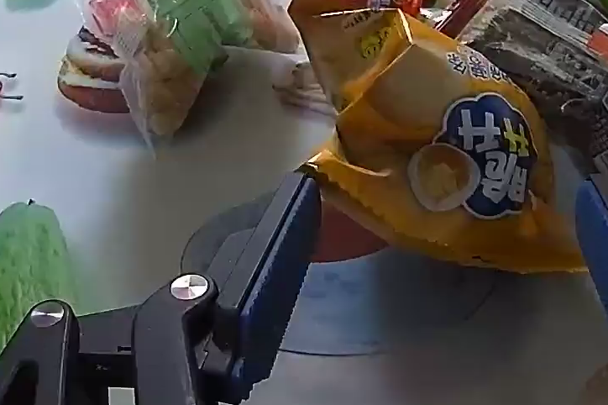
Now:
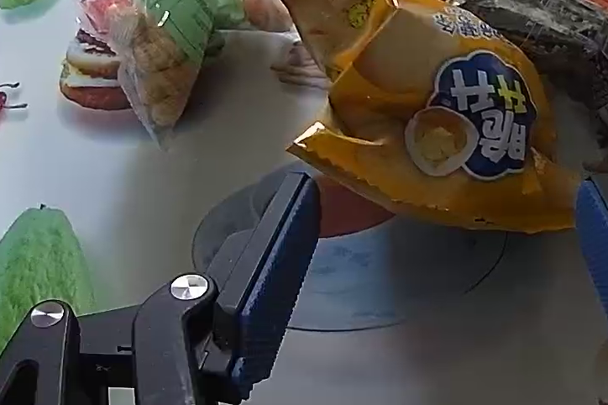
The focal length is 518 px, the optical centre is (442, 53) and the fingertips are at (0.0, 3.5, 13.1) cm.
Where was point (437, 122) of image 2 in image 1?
[441, 159]
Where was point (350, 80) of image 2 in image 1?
[360, 110]
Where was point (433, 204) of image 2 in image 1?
[433, 238]
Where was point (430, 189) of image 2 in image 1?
[430, 223]
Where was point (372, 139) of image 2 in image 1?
[376, 170]
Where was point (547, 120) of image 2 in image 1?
[547, 165]
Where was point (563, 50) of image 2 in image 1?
[565, 97]
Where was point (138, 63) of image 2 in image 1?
[142, 70]
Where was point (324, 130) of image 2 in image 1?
[331, 156]
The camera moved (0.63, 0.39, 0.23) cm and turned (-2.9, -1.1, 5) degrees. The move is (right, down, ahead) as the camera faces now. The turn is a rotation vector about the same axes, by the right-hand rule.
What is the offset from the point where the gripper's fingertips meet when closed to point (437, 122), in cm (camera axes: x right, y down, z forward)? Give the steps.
Match in image 1: (441, 159)
Lens distortion: small
With the camera's turn undone = (441, 159) rotated by (2.9, 1.1, -5) degrees = (459, 131)
Disparity in x = 459 - 437 = 22 px
Pixels from centre = 459 - 442 = 17 px
Depth = (focal length · move right - pixels from centre · move ahead) / disparity = (518 · 0.63 - 17 · 0.23) / 22 = (326.34 - 3.91) / 22 = 322.43 / 22 = 14.7 cm
Right of the camera = (x - centre x) · depth / focal length = (437 - 442) · 14.7 / 518 = -0.1 cm
Down from the camera = (y - centre y) · depth / focal length = (122 - 53) · 14.7 / 518 = 2.0 cm
Offset = (right, down, depth) - fingertips = (-0.1, 2.0, 14.7) - (0.0, 3.5, 13.1) = (-0.1, -1.5, 1.6) cm
Is that point where the fingertips would close? no
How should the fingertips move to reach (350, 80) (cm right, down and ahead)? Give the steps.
Match in image 1: (360, 110)
Lens distortion: small
With the camera's turn undone = (360, 110) rotated by (2.9, 1.1, -5) degrees = (375, 90)
Disparity in x = 375 - 350 = 25 px
Pixels from centre = 375 - 442 = -67 px
Depth = (focal length · move right - pixels from centre · move ahead) / disparity = (518 · 0.63 - (-67) · 0.23) / 25 = (326.34 - (-15.41)) / 25 = 341.75 / 25 = 13.7 cm
Right of the camera = (x - centre x) · depth / focal length = (350 - 442) · 13.7 / 518 = -2.4 cm
Down from the camera = (y - centre y) · depth / focal length = (80 - 53) · 13.7 / 518 = 0.7 cm
Offset = (right, down, depth) - fingertips = (-2.4, 0.7, 13.7) - (0.0, 3.5, 13.1) = (-2.4, -2.8, 0.6) cm
Is that point where the fingertips would close? no
